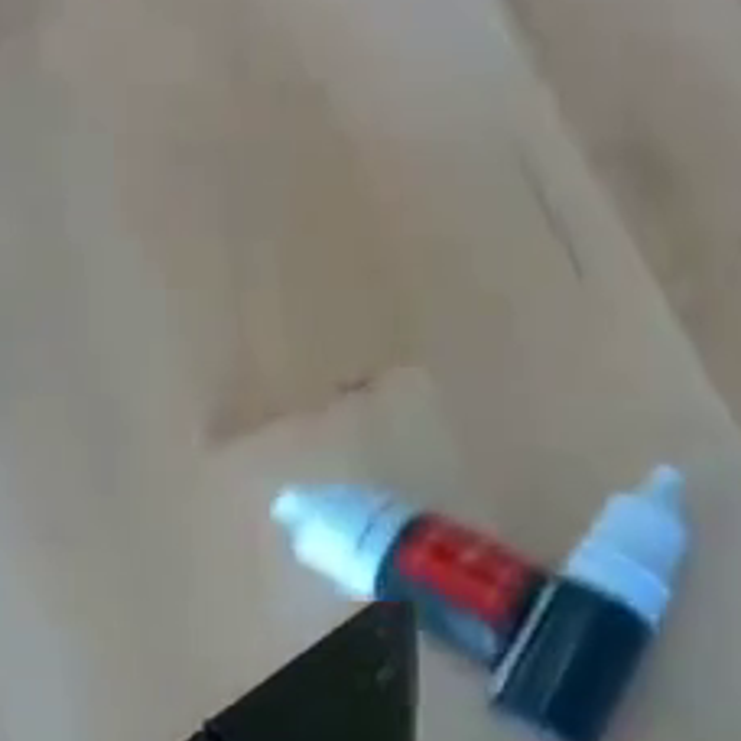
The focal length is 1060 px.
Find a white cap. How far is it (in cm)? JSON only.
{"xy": [628, 550], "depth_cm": 16.7}
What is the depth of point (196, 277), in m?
0.214
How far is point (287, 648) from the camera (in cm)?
18.5
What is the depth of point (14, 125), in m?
0.235
